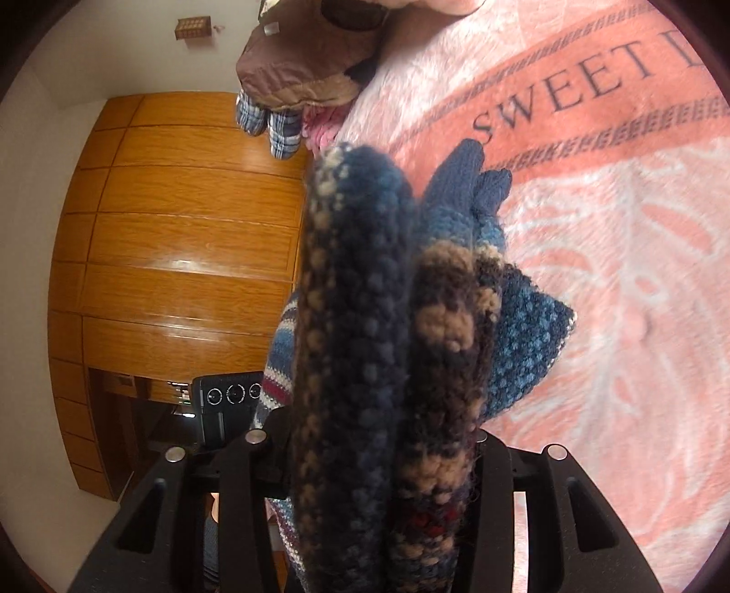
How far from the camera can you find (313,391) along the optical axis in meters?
0.061

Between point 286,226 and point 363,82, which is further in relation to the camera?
point 286,226

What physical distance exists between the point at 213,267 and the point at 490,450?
1.872m

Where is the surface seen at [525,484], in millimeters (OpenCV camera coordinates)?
(49, 53, 63)

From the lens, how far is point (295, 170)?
1.804m

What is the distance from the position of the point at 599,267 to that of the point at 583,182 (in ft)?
0.172

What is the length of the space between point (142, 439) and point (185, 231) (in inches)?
75.14

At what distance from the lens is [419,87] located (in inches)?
11.46

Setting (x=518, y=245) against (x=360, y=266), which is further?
(x=518, y=245)

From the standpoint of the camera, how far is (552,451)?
6.2 centimetres

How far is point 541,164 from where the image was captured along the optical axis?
13.8cm

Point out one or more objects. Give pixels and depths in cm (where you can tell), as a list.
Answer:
- wooden wardrobe (183, 256): 151.7 cm
- pink blanket (616, 256)

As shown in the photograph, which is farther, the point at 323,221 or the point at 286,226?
the point at 286,226

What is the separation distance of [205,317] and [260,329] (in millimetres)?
388

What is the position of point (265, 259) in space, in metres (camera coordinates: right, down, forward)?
(-0.654, -0.339, 1.762)

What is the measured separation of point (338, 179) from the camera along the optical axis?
0.061m

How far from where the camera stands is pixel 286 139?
0.789 m

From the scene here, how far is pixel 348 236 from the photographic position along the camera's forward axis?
61 mm
